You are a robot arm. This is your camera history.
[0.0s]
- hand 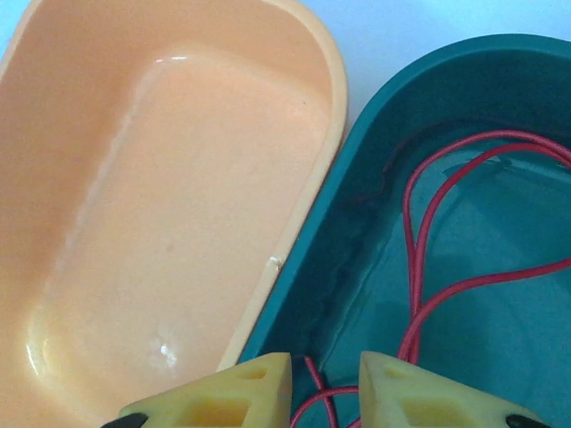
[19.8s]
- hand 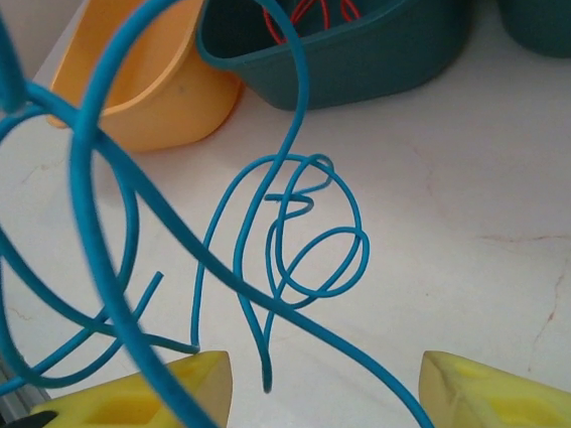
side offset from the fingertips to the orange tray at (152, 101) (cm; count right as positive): -11.0
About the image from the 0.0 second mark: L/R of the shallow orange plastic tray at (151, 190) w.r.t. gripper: left
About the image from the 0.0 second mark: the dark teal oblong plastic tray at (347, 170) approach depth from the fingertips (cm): 6.1
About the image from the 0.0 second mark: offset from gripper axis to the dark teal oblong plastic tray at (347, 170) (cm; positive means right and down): 0.7, -3.0
